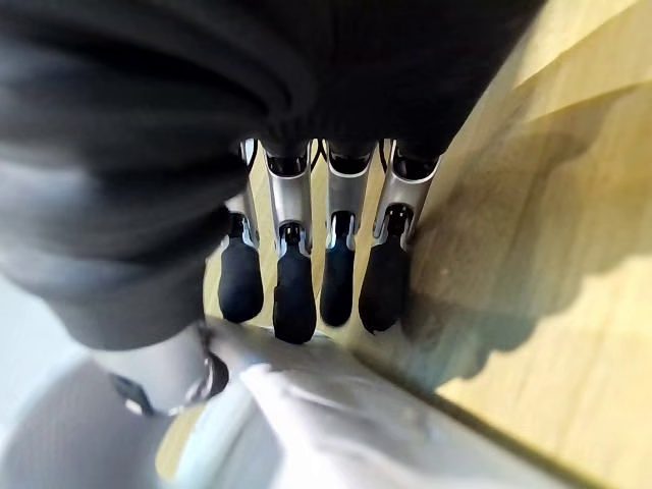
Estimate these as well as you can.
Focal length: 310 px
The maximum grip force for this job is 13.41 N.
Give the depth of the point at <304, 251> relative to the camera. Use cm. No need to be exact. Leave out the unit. 12
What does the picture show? A close-up of a robotic hand with metal and black fingers above a pale, cloth-like item on a light wood-look surface.
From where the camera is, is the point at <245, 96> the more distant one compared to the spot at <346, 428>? No.
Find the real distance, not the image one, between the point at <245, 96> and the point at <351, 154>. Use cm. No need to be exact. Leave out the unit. 5
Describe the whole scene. A dark robotic hand fills the top and left of the view, with its silver and black fingers pointing down. Below it is a pale, whitish-grey material that looks like cloth or plastic. The surface on the right looks like light wood and has a dark shadow across it.
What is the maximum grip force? The maximum grip force is 13.41 N.
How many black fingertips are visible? Four.
